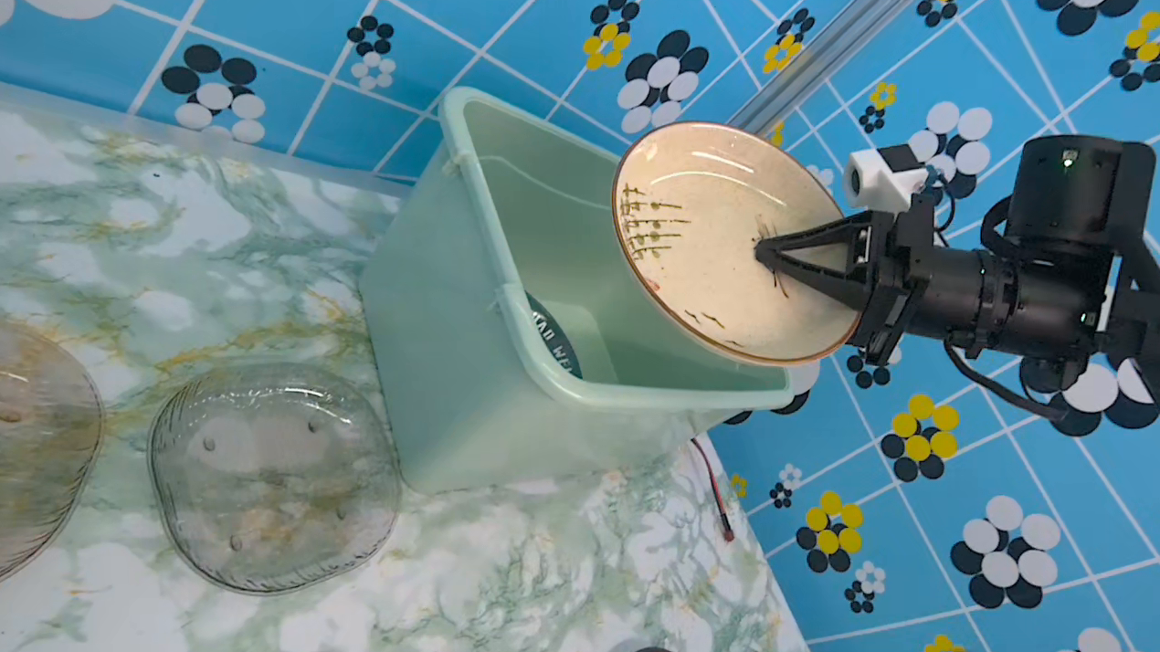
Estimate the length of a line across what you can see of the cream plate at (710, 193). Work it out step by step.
Physical span: about 17.9 cm
Edge pixels: (637, 142), (841, 345)
Span in pixels = sqrt((841 - 637)^2 + (345 - 142)^2) = 288 px
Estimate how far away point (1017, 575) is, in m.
0.69
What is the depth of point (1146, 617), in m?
0.62
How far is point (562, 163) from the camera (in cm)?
55.1
